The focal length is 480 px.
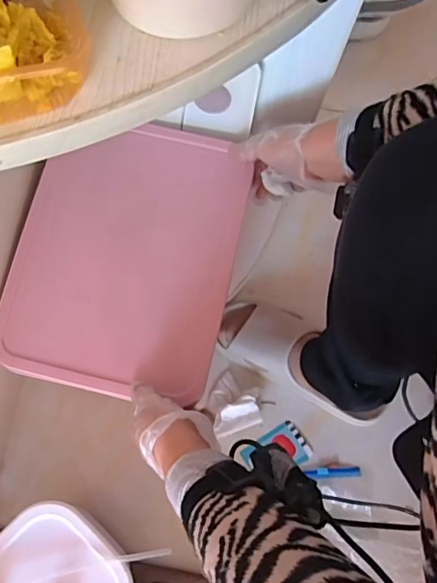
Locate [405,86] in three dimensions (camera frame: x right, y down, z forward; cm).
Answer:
(34.7, -38.6, 100.3)

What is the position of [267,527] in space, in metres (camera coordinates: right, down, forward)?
(0.032, 0.157, 0.313)

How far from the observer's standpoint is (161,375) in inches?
22.08

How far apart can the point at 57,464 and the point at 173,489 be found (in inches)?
13.56

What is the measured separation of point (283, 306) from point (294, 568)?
19.48 inches

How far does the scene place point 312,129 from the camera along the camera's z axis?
553 mm

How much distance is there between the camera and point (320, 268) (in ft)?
2.597

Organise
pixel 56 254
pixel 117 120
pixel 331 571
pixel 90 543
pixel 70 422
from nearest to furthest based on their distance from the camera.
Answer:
pixel 117 120 → pixel 331 571 → pixel 90 543 → pixel 56 254 → pixel 70 422

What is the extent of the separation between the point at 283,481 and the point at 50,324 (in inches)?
13.09

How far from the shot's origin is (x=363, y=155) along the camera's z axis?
503 millimetres

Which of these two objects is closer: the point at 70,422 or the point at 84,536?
the point at 84,536

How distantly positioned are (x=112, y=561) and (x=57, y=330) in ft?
0.891

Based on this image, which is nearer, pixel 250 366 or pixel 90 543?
pixel 90 543

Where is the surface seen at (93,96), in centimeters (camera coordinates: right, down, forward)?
(-6.3, -9.6, 23.8)

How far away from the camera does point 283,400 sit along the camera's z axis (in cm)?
71.8

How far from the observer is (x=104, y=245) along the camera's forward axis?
62.7 centimetres

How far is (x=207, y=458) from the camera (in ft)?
1.293

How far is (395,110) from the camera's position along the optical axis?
1.586 ft

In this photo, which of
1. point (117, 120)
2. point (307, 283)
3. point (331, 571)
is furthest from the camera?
point (307, 283)

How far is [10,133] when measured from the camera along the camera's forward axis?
22.7cm

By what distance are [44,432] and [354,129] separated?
0.559m

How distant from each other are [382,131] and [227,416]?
409 millimetres

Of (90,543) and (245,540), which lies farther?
(90,543)
